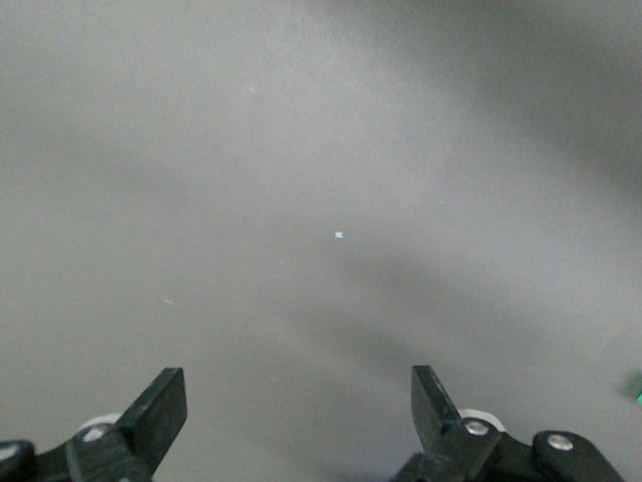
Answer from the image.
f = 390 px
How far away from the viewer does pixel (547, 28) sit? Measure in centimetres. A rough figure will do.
36 centimeters
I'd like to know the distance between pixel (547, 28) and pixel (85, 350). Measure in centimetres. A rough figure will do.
63 centimeters
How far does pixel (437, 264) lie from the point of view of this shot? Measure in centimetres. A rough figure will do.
43 centimeters
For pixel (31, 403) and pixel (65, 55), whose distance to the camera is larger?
Pixel (31, 403)
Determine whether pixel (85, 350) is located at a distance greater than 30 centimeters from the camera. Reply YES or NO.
YES
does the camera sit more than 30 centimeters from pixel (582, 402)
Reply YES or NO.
YES
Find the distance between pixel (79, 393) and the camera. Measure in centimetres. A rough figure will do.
51 centimeters
